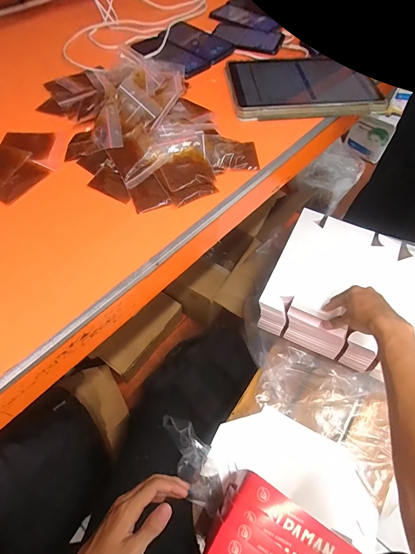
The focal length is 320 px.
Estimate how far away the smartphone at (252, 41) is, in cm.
69.6
